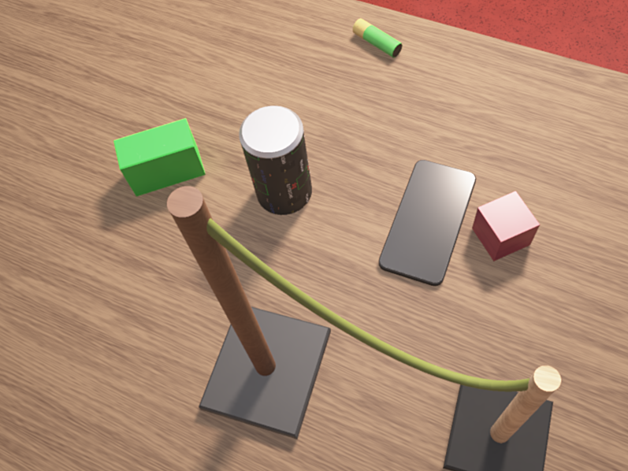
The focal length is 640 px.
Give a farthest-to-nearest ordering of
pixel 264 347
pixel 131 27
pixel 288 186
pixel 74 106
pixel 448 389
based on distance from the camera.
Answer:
pixel 131 27, pixel 74 106, pixel 288 186, pixel 448 389, pixel 264 347

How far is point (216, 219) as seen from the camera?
0.747 metres

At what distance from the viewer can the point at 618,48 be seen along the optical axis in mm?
1964

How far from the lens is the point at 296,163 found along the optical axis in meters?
0.664

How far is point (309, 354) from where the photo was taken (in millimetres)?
645

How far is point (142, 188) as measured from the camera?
76.0 cm

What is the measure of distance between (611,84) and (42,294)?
2.376 feet

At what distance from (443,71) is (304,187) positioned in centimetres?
26.4

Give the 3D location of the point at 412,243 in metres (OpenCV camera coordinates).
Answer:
(0.108, 0.009, 0.703)

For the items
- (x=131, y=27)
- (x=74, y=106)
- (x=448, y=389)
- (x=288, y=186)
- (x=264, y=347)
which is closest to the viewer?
(x=264, y=347)

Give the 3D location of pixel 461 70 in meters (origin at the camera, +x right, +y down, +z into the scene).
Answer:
(0.190, -0.212, 0.825)

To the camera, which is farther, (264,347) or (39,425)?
(39,425)

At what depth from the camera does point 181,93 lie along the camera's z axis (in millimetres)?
844

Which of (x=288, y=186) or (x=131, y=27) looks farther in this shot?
(x=131, y=27)

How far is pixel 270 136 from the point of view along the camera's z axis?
64.5 centimetres

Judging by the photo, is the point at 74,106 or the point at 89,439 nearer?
the point at 89,439

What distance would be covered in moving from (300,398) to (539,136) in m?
0.420

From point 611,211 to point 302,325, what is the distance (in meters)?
0.365

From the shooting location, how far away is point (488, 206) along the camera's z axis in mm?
674

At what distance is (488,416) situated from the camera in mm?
603

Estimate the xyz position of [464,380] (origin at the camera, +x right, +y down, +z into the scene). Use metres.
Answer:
(0.115, 0.110, 0.488)

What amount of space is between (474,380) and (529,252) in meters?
0.255

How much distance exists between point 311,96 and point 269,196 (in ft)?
0.610
